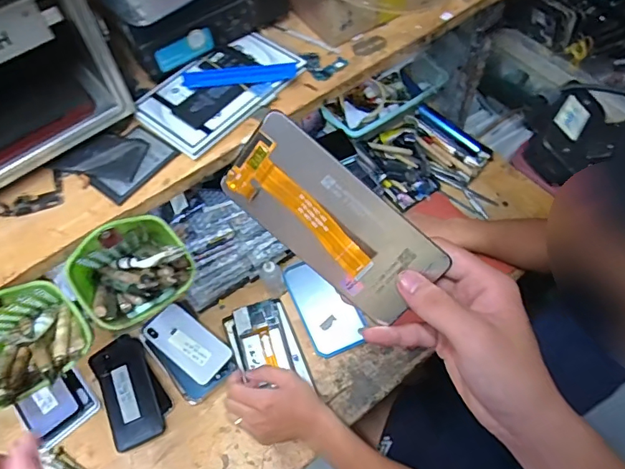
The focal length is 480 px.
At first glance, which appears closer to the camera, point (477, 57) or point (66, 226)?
point (66, 226)

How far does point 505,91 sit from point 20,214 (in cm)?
122.7

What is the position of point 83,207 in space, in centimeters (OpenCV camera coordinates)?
(-21.3, -2.4, 45.1)

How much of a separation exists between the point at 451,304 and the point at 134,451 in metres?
0.614

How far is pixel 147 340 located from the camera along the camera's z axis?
76.9 cm

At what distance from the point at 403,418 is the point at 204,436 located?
366 millimetres

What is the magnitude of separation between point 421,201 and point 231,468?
0.576 m

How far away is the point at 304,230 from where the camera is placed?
33.2cm

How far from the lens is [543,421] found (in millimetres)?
285

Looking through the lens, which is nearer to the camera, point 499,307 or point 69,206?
point 499,307

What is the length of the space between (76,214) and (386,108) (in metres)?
0.717

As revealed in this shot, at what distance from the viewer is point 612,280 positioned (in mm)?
442

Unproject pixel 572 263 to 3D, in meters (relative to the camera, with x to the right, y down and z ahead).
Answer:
(0.261, 0.029, 0.475)

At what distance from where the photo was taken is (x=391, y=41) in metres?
0.565

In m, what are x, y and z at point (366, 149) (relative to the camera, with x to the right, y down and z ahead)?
(0.104, -0.162, 0.919)

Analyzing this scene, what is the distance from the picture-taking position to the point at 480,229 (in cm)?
80.6

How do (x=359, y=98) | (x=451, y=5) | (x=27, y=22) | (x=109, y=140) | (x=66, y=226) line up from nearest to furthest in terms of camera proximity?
1. (x=27, y=22)
2. (x=66, y=226)
3. (x=109, y=140)
4. (x=451, y=5)
5. (x=359, y=98)

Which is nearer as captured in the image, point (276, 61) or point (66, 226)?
point (66, 226)

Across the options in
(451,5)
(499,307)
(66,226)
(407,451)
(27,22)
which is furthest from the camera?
(407,451)

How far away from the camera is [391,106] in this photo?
100.5cm

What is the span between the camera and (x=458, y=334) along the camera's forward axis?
0.287 meters

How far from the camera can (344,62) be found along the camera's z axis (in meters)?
0.543

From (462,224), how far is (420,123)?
0.290 meters
